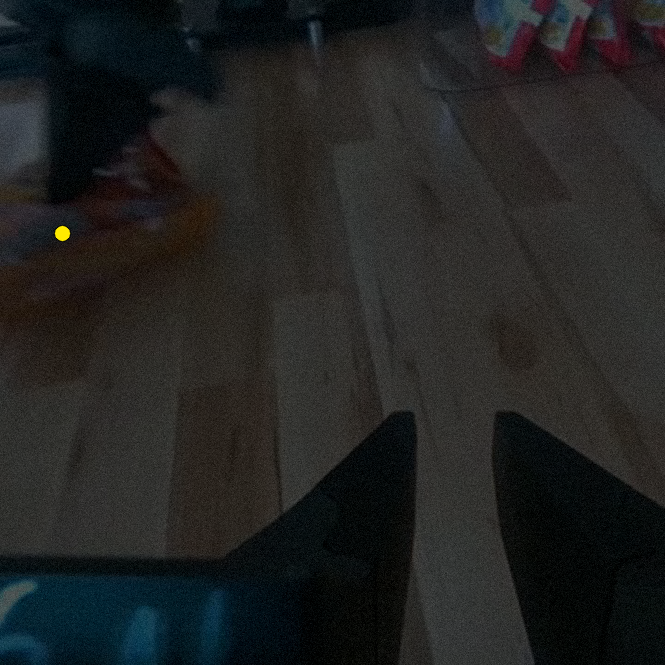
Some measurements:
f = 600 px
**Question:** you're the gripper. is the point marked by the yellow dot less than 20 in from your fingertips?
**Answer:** Yes

